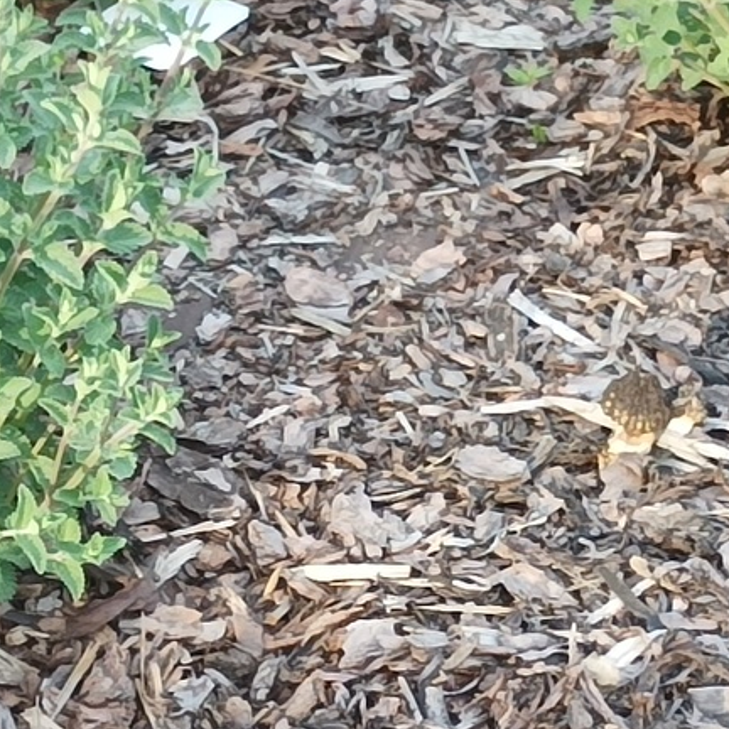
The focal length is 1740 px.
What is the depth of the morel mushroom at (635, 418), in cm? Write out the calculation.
Opposite edges: (635, 370), (635, 455)
Actual span ≈ 15.7 cm
Span in pixels = 455 - 370 = 85 px
Distance from the camera = focal length · actual span / span in pixels = 1740 · 15.7 / 85 = 321.4 cm
